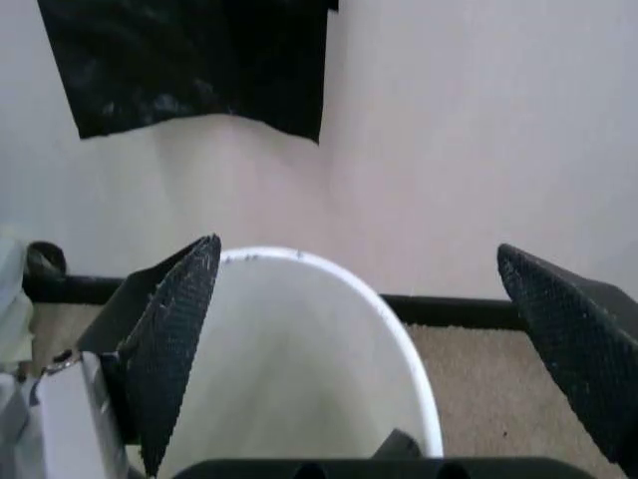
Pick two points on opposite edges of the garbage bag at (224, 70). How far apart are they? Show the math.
Physical size ~ 28.1 cm
Opposite edges: (59, 70), (323, 70)
Apparent size = 323 - 59 = 264 px
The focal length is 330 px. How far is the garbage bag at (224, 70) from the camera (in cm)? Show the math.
Depth = focal length * physical size / apparent size = 330 * 28.1 / 264 = 35.1 cm
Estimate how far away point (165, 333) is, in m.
0.076
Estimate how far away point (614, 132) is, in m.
0.446
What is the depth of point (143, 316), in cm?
7.0
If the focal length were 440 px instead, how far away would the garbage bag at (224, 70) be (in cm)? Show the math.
Depth = focal length * physical size / apparent size = 440 * 28.1 / 264 = 46.8 cm
